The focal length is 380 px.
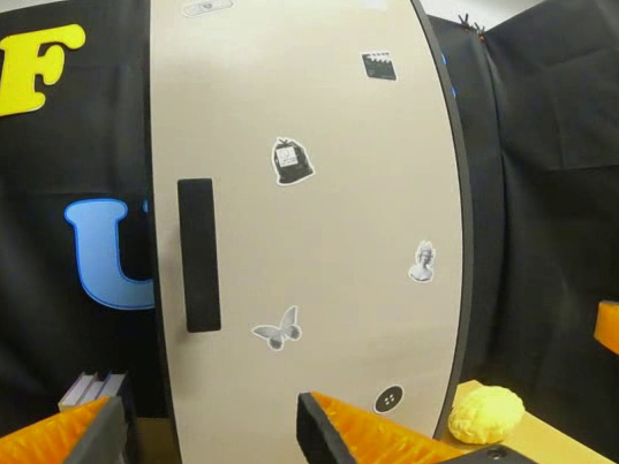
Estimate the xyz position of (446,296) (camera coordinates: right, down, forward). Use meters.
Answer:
(0.176, 0.089, 0.435)

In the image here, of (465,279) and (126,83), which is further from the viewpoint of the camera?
(126,83)

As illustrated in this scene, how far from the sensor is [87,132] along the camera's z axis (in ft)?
2.464

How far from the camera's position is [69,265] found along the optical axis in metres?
0.736

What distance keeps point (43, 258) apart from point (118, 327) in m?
0.272

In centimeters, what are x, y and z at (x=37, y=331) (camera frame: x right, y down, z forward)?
(-65.9, 29.6, 70.5)

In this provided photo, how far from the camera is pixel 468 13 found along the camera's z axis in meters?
1.122

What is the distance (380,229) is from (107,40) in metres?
0.919

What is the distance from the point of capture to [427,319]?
0.428 m

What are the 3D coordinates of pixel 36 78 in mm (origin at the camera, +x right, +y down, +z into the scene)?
(-696, -481, 702)

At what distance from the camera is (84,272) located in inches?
29.39

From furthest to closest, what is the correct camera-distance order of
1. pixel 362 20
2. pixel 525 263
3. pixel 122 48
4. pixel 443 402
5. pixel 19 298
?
pixel 525 263 → pixel 122 48 → pixel 19 298 → pixel 443 402 → pixel 362 20

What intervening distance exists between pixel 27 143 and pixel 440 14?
144.9 cm

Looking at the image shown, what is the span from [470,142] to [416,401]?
100.3 centimetres

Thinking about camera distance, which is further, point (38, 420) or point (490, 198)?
point (490, 198)

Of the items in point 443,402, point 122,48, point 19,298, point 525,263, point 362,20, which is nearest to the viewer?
point 362,20

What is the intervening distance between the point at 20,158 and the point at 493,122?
4.940 feet

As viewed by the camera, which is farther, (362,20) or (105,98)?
(105,98)

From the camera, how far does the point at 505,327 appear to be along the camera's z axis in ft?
3.828

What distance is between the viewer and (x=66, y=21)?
2.372ft

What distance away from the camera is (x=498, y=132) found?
118.3 cm

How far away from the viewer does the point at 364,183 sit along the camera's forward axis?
0.395 metres

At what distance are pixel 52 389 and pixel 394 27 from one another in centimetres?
114.6
